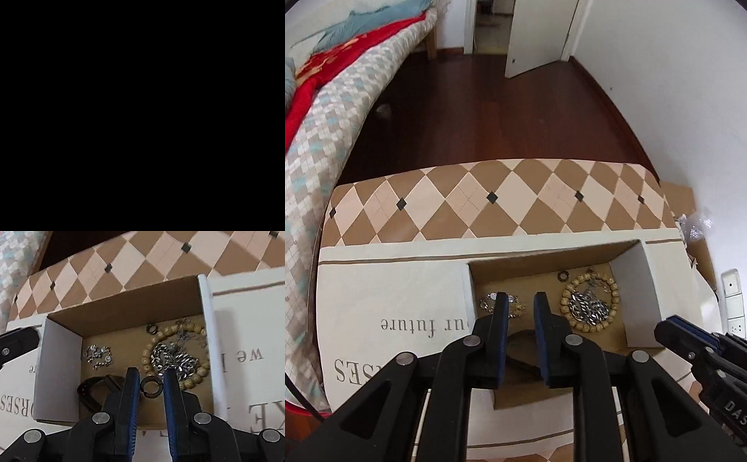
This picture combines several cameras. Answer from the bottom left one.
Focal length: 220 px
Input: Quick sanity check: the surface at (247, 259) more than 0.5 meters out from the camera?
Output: No
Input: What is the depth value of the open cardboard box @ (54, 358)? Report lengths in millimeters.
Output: 244
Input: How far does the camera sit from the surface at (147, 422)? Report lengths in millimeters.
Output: 227
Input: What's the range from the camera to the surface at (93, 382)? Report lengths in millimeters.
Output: 263
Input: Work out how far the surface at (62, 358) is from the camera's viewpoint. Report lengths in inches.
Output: 10.1
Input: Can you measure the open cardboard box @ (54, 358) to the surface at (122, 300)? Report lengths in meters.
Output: 0.106
